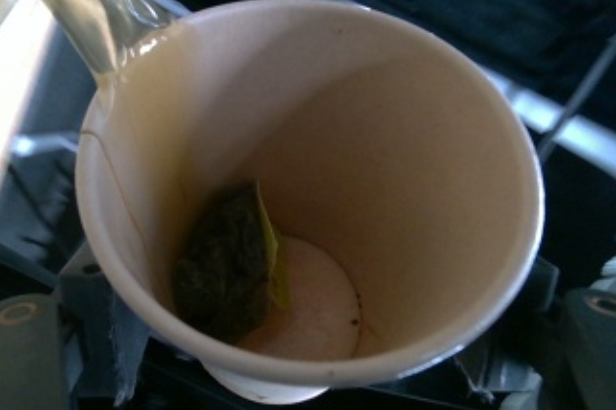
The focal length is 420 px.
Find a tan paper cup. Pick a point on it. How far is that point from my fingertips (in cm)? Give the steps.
Where the fingertips would meet: at (283, 217), depth ≈ 11.2 cm
Tan paper cup: at (298, 94), depth ≈ 10.0 cm
Forward = object depth − fingertip depth = 10.0 − 11.2 = -1.2 cm
Right of the fingertips ≈ 0.3 cm
Down from the fingertips ≈ -3.0 cm
Distance = √(forward² + right² + down²) = √((-1.2)² + 0.3² + (-3.0)²) = 3.2 cm
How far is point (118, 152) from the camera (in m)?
0.075
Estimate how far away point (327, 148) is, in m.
0.117
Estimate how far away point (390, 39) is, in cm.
8.4
